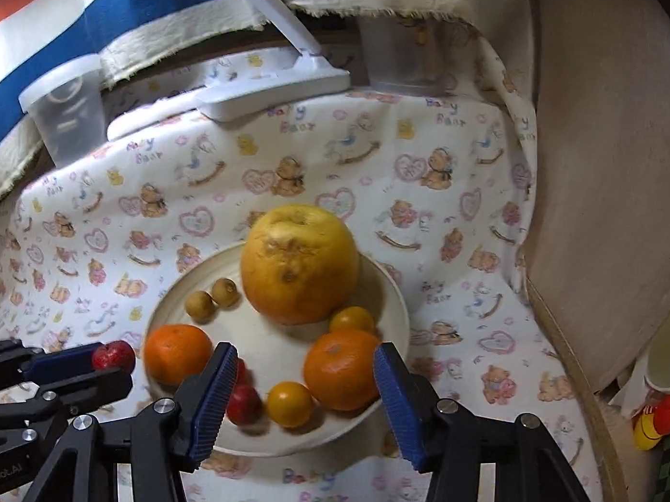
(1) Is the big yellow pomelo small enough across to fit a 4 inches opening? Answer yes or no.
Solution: Yes
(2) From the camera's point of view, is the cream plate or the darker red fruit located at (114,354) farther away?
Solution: The cream plate
